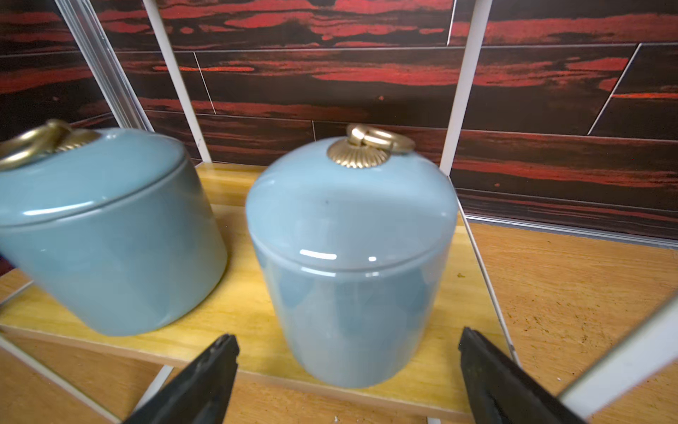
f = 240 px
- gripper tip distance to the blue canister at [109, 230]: 103 millimetres
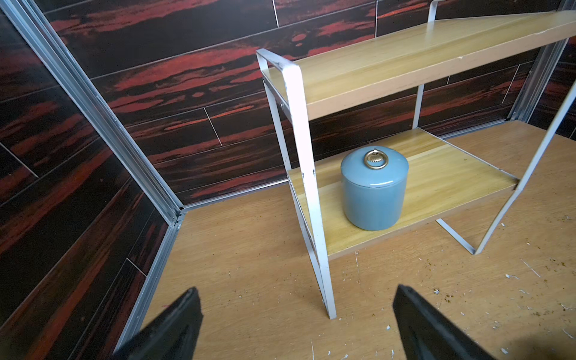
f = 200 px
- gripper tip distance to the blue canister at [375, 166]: 158 millimetres
